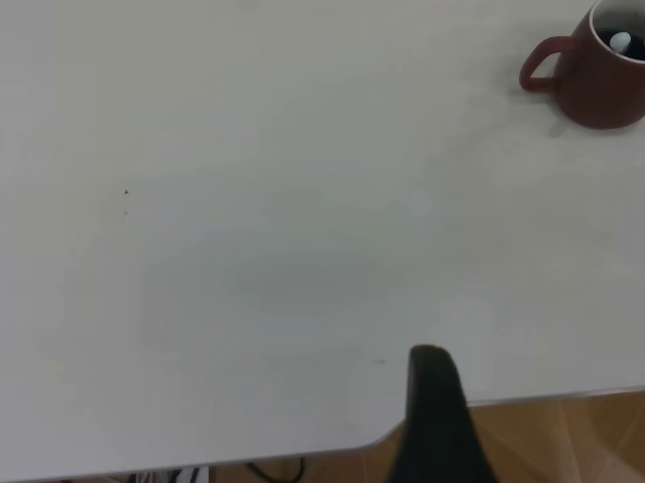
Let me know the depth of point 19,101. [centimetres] about 56.9 centimetres
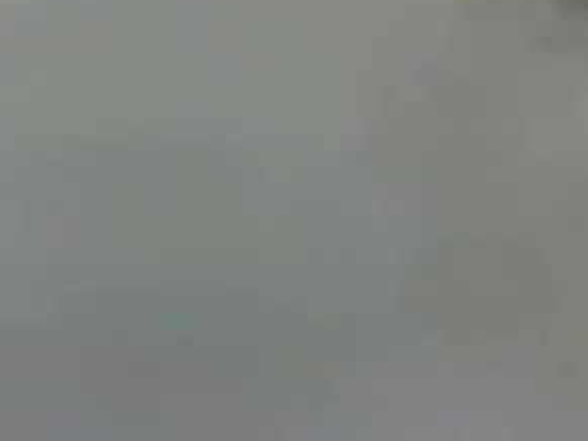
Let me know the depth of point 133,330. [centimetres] about 49.0 centimetres
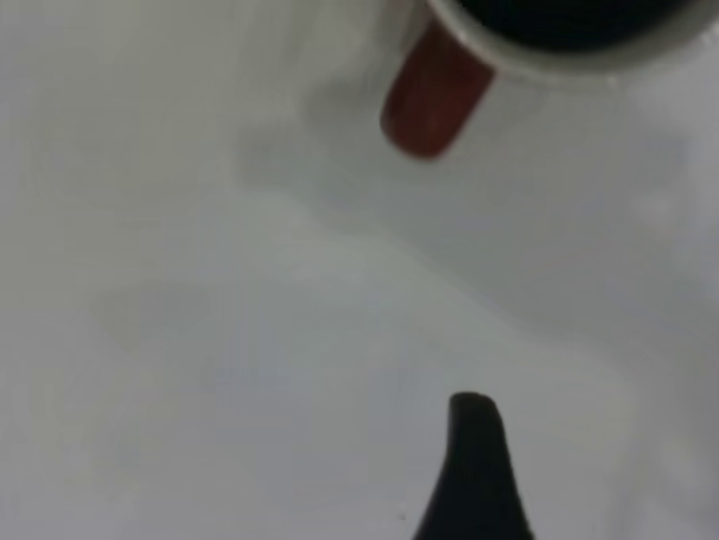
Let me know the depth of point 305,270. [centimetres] about 29.0 centimetres
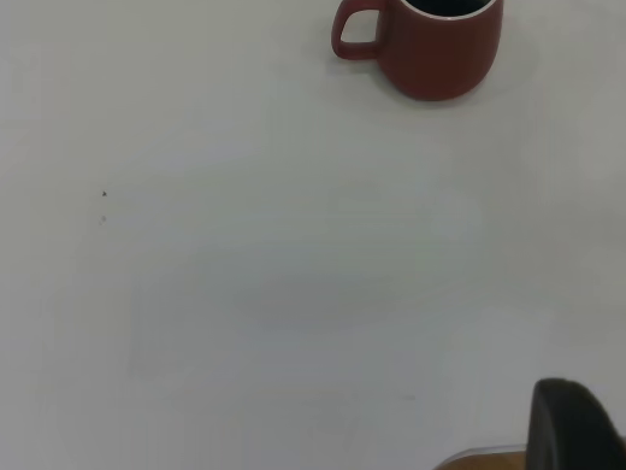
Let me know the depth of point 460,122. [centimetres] about 54.9 centimetres
